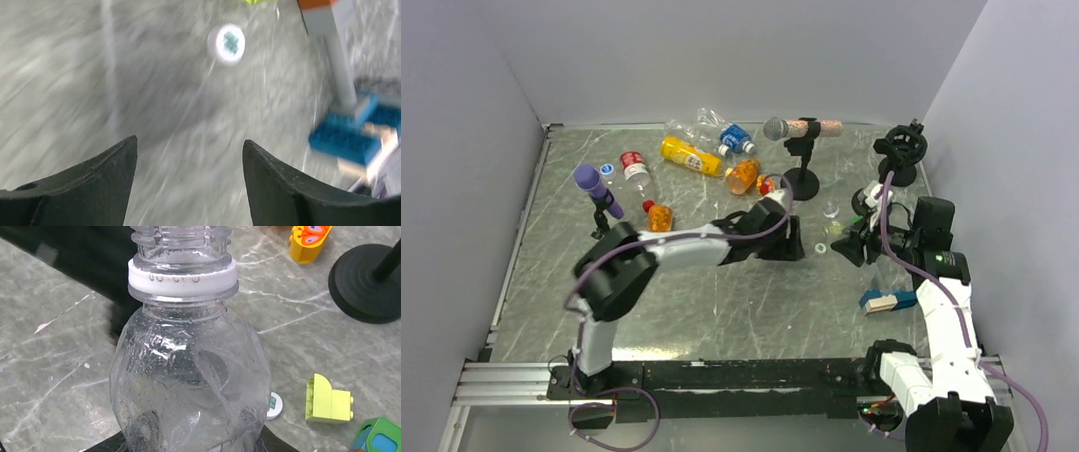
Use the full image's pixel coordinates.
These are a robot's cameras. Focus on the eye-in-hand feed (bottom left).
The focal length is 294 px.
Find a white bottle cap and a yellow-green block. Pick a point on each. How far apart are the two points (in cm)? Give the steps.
White bottle cap: pixel (274, 406), depth ≈ 33.3 cm
Yellow-green block: pixel (328, 398), depth ≈ 30.9 cm
Gap across the image ≈ 5.3 cm
Depth gap = 33.3 − 30.9 = 2.4 cm
Distance = √(gap across the image² + depth gap²) = √(5.3² + 2.4²) = 5.8 cm
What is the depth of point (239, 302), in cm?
38.0
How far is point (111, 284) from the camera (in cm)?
20.3
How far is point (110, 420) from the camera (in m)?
0.35
